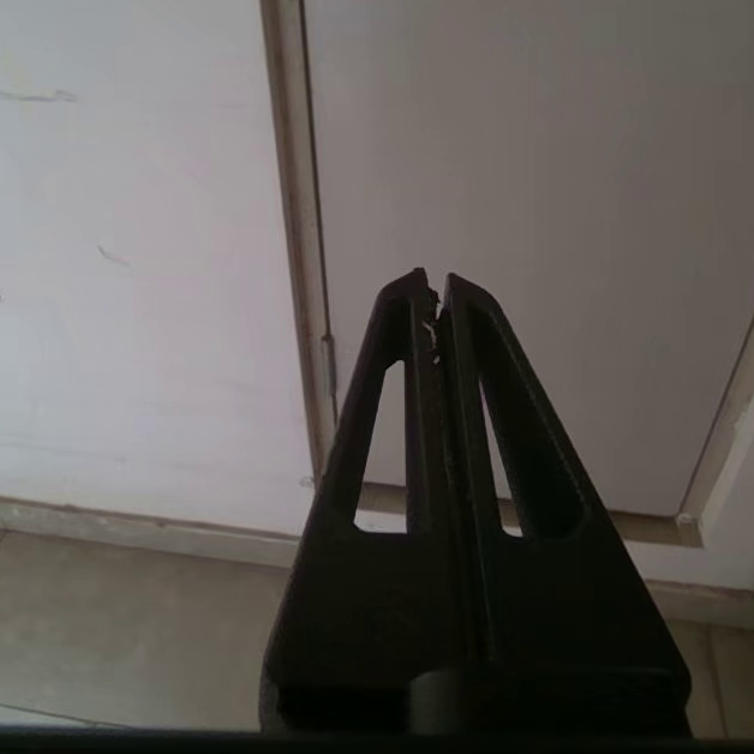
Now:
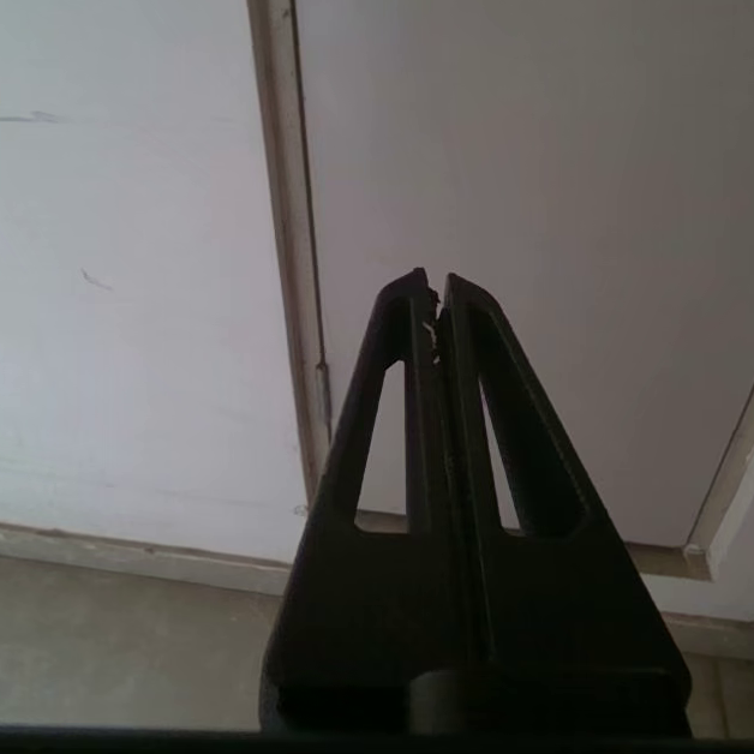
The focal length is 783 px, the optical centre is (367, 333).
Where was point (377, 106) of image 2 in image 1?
[380, 84]
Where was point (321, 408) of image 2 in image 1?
[326, 381]
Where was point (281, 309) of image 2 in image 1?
[288, 282]
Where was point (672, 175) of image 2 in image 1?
[659, 149]
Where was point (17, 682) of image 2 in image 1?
[32, 650]
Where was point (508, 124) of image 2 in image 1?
[503, 101]
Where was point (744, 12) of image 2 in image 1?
out of view
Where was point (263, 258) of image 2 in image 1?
[271, 232]
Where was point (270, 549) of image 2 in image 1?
[278, 521]
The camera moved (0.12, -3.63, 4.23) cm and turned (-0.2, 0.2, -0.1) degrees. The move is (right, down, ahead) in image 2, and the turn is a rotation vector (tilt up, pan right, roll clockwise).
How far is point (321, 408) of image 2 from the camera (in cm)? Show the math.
Same point in image 1: (326, 381)
Lens distortion: small
Without the rotation = (326, 381) rotated by (0.2, -0.2, 0.1) degrees = (323, 378)
Parallax in y = 378 - 408 = -30 px
Pixels from centre = 378 - 333 = 45 px
Depth = (focal length · move down - pixels from centre · move ahead) / parallax = (783 · (-3.63) - 45 · 4.23) / (-30) = (-2842.29 - 190.35) / (-30) = -3032.64 / (-30) = 101.1 cm
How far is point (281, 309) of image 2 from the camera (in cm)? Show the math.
Same point in image 1: (288, 282)
Lens distortion: small
Without the rotation = (288, 282) rotated by (0.2, -0.2, 0.1) degrees = (285, 279)
Parallax in y = 279 - 309 = -30 px
Pixels from centre = 279 - 333 = -54 px
Depth = (focal length · move down - pixels from centre · move ahead) / parallax = (783 · (-3.63) - (-54) · 4.23) / (-30) = (-2842.29 - (-228.42)) / (-30) = -2613.87 / (-30) = 87.1 cm
